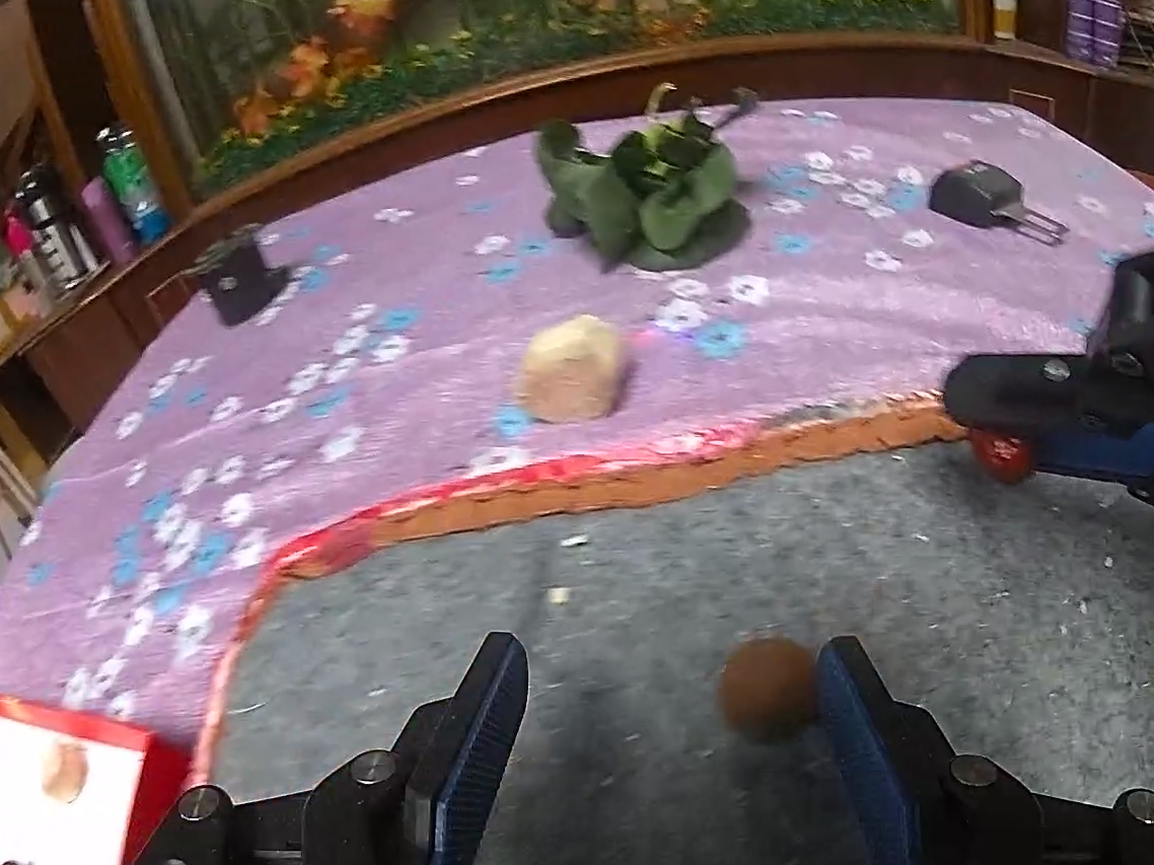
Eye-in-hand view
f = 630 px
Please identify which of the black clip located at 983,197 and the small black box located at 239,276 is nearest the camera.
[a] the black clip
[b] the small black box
a
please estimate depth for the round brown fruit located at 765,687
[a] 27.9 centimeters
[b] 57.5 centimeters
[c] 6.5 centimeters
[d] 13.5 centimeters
d
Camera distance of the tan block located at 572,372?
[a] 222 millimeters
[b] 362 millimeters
a
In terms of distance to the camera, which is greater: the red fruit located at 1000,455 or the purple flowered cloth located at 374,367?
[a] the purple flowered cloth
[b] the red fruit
a
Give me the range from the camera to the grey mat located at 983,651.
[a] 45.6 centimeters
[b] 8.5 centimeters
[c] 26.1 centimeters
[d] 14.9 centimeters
d
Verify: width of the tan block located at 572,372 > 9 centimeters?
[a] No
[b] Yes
a
